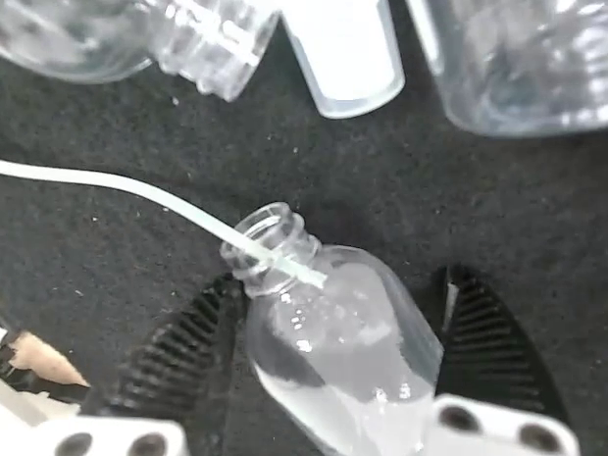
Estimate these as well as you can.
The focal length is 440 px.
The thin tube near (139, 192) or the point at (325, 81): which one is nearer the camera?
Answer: the point at (325, 81)
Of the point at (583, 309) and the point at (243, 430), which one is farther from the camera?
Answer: the point at (243, 430)
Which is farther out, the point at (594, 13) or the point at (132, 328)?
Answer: the point at (132, 328)
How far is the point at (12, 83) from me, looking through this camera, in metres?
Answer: 0.108 m
